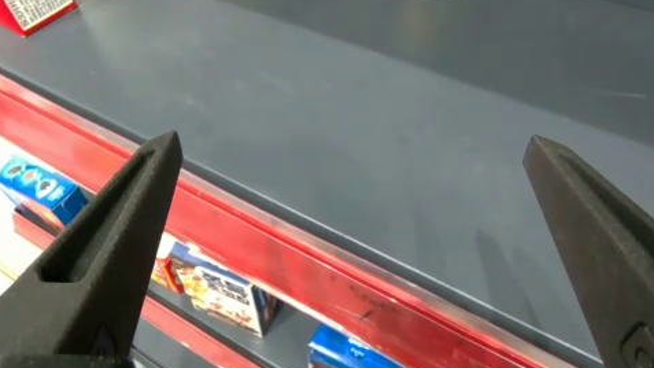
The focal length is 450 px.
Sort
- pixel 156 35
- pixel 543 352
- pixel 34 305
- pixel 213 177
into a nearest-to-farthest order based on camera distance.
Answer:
pixel 34 305 → pixel 543 352 → pixel 213 177 → pixel 156 35

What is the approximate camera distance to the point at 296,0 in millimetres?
350

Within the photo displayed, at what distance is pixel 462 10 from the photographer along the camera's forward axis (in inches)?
13.73

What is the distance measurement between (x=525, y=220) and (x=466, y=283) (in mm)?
53

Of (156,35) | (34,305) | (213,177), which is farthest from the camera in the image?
(156,35)

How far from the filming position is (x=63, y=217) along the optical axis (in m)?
0.611

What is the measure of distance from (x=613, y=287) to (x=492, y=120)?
0.701 feet

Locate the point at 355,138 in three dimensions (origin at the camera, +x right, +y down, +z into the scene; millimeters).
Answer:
(18, -29, 276)

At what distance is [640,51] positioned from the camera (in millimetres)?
327

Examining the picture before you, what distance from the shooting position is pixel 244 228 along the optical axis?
0.252 m

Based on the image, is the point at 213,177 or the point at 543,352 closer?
the point at 543,352

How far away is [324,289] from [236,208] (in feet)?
0.218

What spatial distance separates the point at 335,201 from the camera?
0.828ft

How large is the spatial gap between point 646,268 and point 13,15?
0.383 meters

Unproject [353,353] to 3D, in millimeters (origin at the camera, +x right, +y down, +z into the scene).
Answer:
(25, 162, 437)

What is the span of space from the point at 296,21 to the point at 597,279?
0.959 ft

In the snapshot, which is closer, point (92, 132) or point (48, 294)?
point (48, 294)

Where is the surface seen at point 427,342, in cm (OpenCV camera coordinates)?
(5.0, 7.8, 22.6)

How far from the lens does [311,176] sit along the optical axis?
26.1 cm

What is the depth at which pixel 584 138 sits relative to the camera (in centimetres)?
27.8

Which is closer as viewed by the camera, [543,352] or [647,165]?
[543,352]

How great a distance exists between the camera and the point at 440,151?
272 millimetres

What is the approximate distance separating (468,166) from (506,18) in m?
0.153
